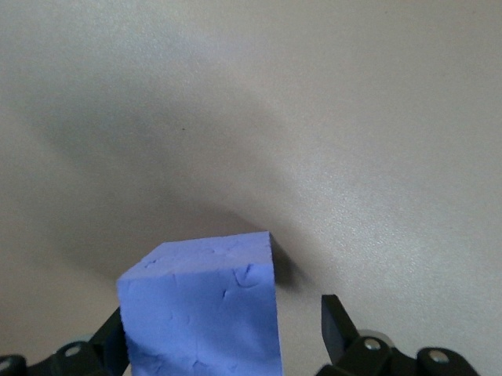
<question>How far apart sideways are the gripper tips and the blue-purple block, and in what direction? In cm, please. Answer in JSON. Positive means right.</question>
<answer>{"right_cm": -1.0}</answer>
